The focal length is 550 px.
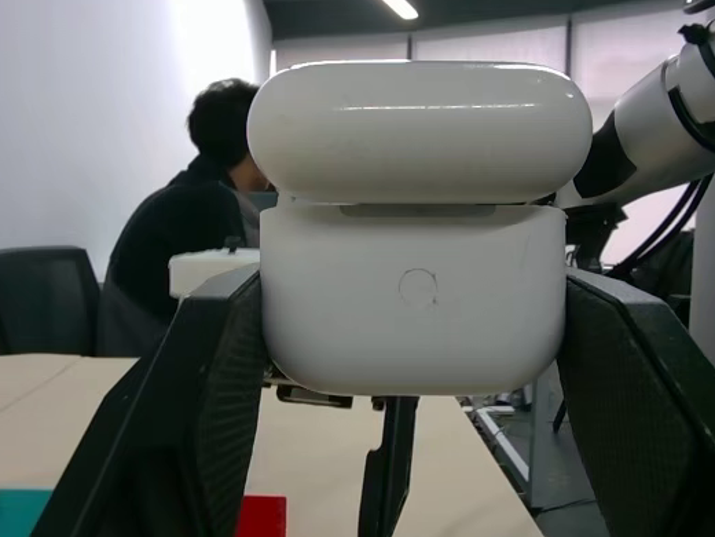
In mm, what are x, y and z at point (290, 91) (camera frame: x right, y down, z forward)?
(-10, -26, 78)

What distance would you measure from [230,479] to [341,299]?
3.0 cm

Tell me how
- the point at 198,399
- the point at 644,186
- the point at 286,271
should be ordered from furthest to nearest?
the point at 644,186 → the point at 286,271 → the point at 198,399

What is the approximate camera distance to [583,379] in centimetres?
8.3

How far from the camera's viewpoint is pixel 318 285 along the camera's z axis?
85 mm

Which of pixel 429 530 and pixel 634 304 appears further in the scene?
pixel 429 530

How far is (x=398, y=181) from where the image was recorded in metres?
0.079

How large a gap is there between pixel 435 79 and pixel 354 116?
1.3cm

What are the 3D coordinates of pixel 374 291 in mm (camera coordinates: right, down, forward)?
(3, 4, 85)

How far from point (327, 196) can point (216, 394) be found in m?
0.034

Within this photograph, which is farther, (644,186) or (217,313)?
(644,186)

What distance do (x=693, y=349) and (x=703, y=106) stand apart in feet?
0.867

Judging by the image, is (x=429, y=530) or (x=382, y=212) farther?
(x=429, y=530)

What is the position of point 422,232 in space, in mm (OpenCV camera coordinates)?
(10, -6, 84)

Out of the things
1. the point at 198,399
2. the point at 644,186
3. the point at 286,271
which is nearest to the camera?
the point at 198,399

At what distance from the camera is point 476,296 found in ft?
0.275

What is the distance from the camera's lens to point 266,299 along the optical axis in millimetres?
90

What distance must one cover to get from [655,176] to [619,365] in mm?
288

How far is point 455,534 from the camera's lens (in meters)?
0.328

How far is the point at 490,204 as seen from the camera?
0.280 feet

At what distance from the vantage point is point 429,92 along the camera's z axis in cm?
7.5

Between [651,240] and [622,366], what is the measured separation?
1.042 ft

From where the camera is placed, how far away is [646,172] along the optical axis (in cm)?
31.1
